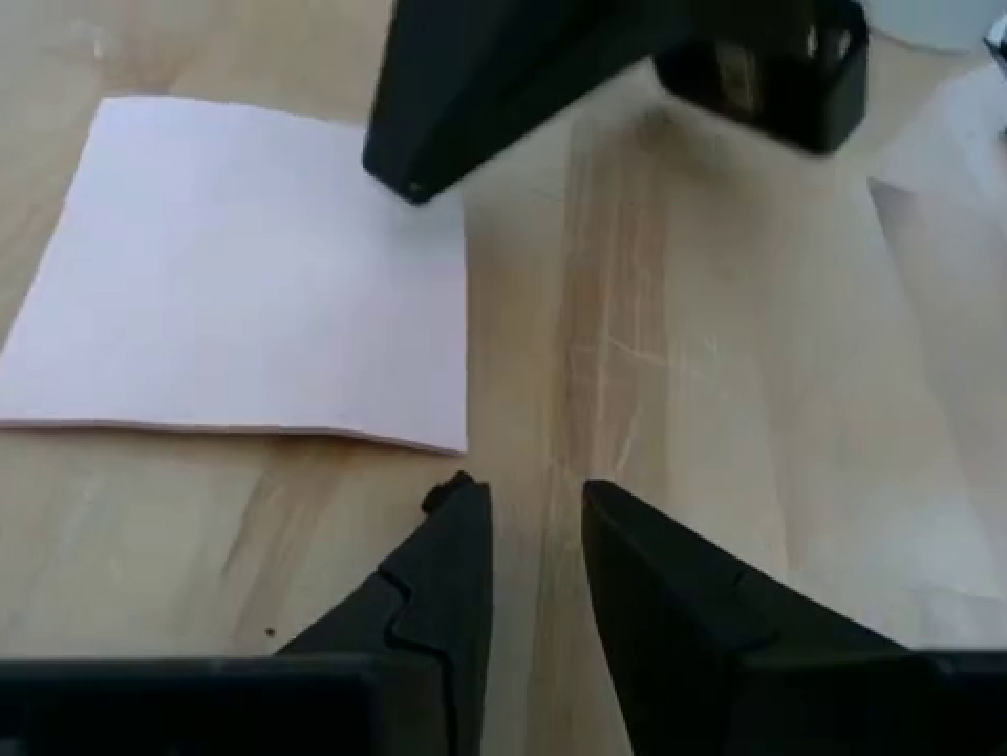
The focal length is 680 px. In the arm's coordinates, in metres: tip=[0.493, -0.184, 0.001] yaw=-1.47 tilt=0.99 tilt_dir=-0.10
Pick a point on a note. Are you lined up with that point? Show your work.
Note: pixel (246, 274)
Spot straight below the gripper: (528, 508)
Error right in the image ≈ -0.052 m
Error up in the image ≈ 0.039 m
Image right, in the arm's axes = (cos(yaw), sin(yaw)) = (cos(-1.47), sin(-1.47)) = (0.101, -0.995)
Image up, in the arm's axes = (-sin(yaw), cos(yaw)) = (0.995, 0.101)
Move = error right × image right + error up × image up = -0.052 × (0.101, -0.995) + 0.039 × (0.995, 0.101) = (0.034, 0.056) m
New position = tip + move = (0.493, -0.184) + (0.034, 0.056) = (0.527, -0.128) m
Distance to move = √(0.034² + 0.056²) = 0.066 m
Lined up (within 0.02 m)? 0.066 ≥ 0.02, so no
